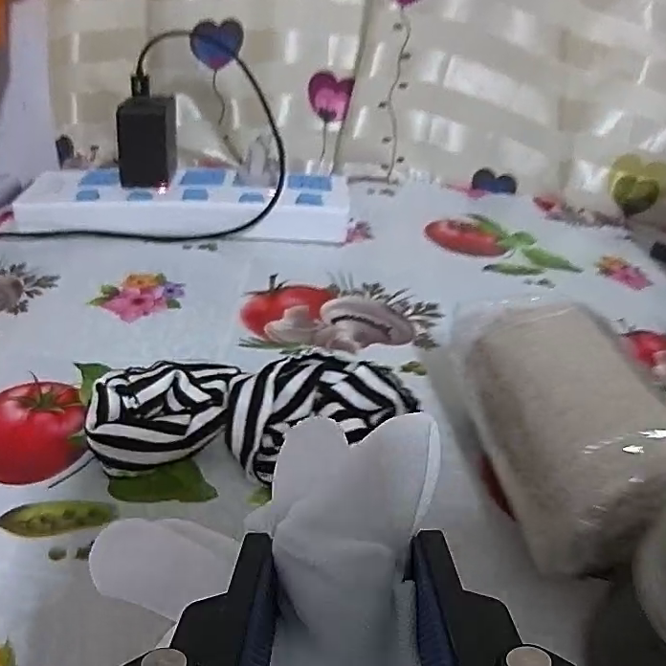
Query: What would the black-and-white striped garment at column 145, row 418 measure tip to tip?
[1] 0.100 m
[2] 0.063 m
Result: [2]
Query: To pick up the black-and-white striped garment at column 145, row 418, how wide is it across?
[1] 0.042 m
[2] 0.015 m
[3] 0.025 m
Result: [1]
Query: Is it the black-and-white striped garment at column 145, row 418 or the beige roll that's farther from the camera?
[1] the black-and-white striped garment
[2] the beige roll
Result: [1]
